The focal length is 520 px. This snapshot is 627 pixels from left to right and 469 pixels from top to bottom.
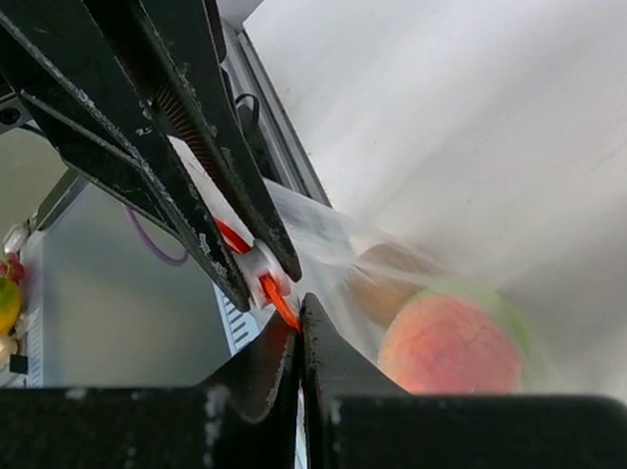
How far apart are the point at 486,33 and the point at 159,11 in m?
0.387

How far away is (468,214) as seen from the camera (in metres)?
0.393

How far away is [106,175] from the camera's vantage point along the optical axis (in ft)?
0.520

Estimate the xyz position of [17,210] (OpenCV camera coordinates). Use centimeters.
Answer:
(-55.8, -4.5, 96.0)

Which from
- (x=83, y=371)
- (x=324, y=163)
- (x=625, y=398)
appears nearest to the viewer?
(x=625, y=398)

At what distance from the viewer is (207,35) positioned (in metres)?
0.130

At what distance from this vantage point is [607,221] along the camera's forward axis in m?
0.331

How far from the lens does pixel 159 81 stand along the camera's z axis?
13.2 centimetres

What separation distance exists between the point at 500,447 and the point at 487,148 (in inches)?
15.62

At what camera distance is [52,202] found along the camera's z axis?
2.737ft

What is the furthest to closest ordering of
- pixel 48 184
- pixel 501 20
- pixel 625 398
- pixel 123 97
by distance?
pixel 48 184 > pixel 501 20 > pixel 625 398 > pixel 123 97

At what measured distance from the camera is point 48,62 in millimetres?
114

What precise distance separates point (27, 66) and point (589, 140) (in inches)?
13.53

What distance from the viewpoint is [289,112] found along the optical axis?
56.9cm

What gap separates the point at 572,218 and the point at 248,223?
0.272 m

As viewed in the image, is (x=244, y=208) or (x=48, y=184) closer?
(x=244, y=208)

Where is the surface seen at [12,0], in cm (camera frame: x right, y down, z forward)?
(-6.4, -4.9, 10.8)

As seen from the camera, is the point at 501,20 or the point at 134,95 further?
the point at 501,20

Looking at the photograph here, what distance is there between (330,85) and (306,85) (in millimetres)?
35

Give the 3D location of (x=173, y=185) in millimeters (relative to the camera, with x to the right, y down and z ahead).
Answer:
(-36, -12, 131)

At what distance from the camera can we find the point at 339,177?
490 millimetres

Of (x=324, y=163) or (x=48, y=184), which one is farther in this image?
(x=48, y=184)

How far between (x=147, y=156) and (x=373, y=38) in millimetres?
450
